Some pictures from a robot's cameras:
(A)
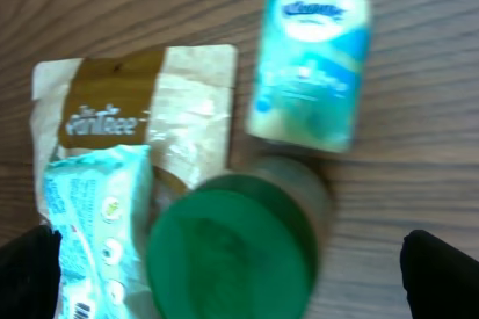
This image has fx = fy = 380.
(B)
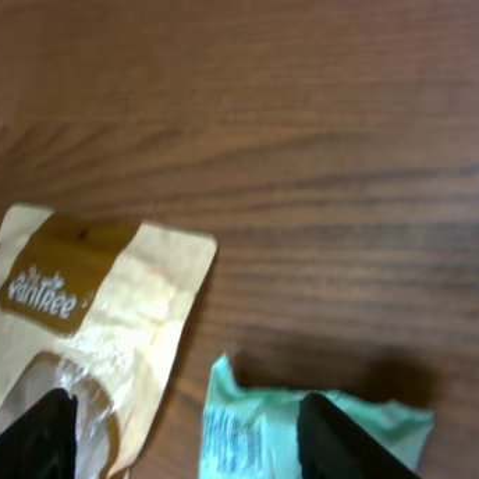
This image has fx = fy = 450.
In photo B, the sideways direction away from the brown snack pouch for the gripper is right.
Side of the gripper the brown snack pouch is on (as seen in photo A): left
